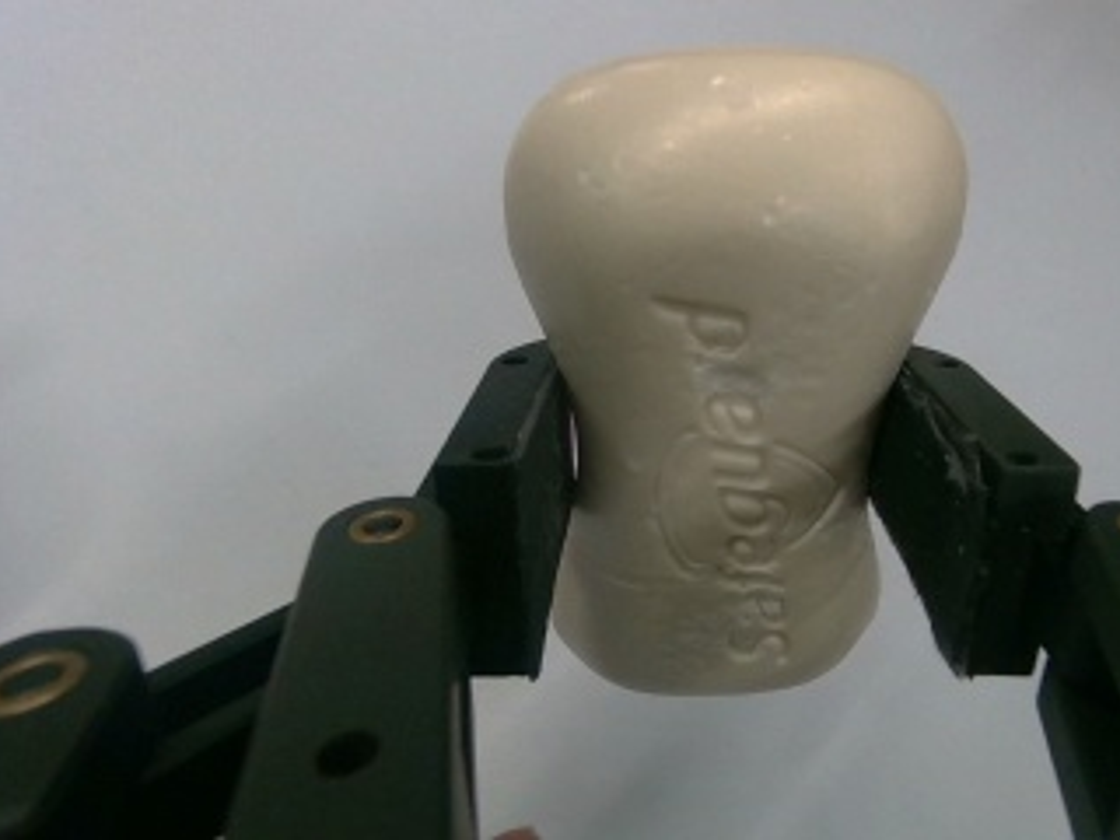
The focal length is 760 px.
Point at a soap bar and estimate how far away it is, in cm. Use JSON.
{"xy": [733, 180], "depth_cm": 7.9}
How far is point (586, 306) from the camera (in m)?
0.09
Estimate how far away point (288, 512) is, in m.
0.19
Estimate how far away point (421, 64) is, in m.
0.26
